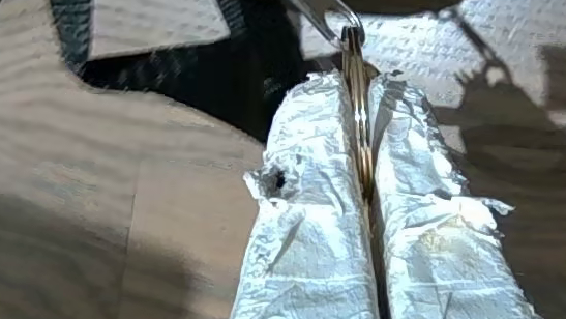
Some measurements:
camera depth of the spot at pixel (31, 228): 34.1 cm
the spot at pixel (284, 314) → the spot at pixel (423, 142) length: 4.0 cm
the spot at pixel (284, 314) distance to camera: 7.7 cm
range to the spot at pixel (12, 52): 32.0 cm
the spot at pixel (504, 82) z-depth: 25.7 cm
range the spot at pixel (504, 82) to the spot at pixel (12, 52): 22.6 cm
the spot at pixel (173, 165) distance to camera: 30.9 cm
